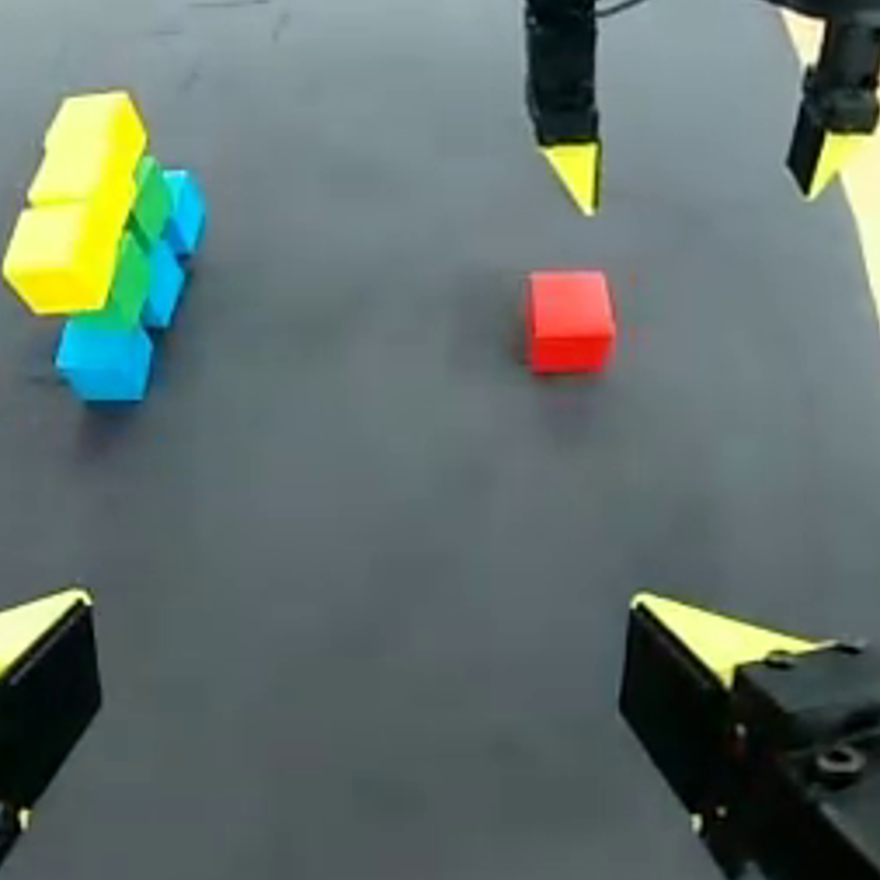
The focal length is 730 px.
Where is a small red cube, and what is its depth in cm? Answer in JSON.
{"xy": [568, 307], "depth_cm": 27.8}
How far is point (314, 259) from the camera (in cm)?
34.2
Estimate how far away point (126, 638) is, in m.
0.255
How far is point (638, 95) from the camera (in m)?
0.380
